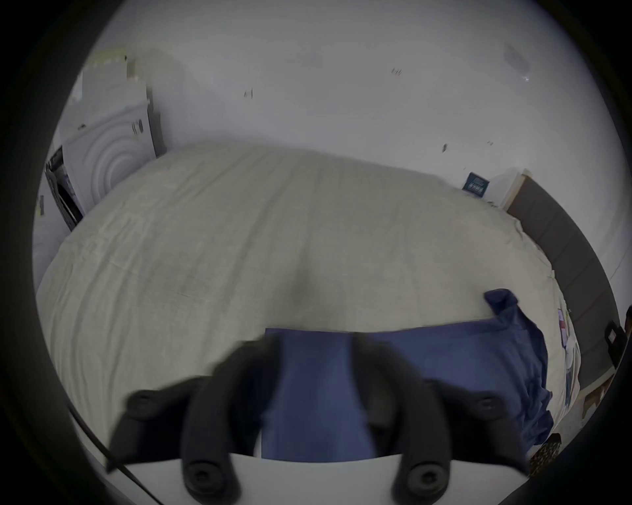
viewer distance to the surface at (x=349, y=211): 431mm
the surface at (x=194, y=292) ↔ the surface at (x=349, y=211) distance: 362mm
the surface at (x=234, y=101) depth (from camera): 648mm
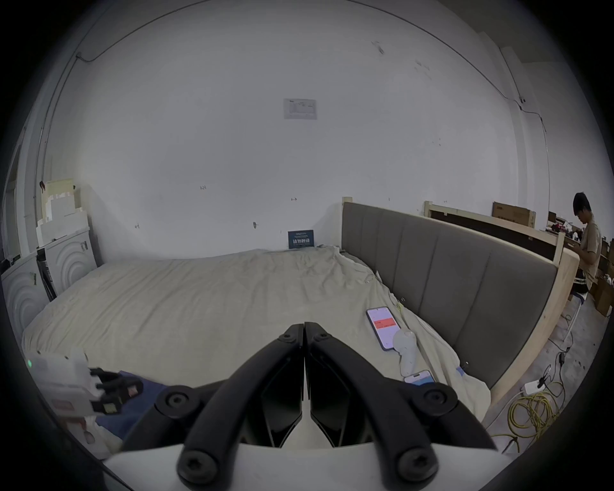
viewer distance to the surface at (x=268, y=142): 1038mm
the surface at (x=360, y=313) ↔ the surface at (x=268, y=142) distance: 1097mm
the surface at (x=245, y=93) depth (from camera): 894mm
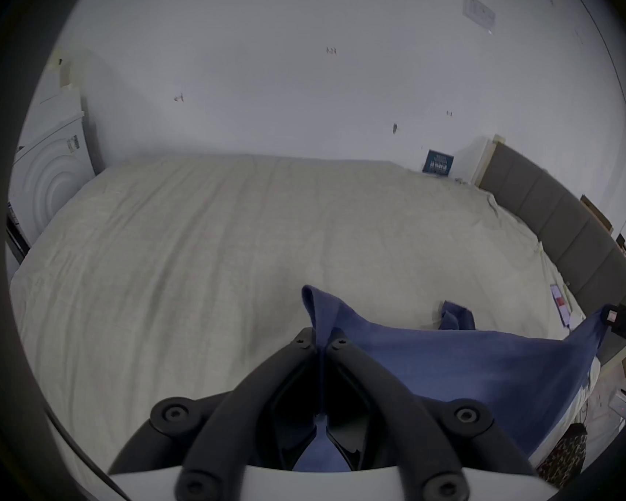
viewer distance to the surface at (x=278, y=263): 385mm
the surface at (x=355, y=229) ↔ the surface at (x=267, y=399) distance: 453mm
the surface at (x=463, y=242) depth (from camera): 502mm
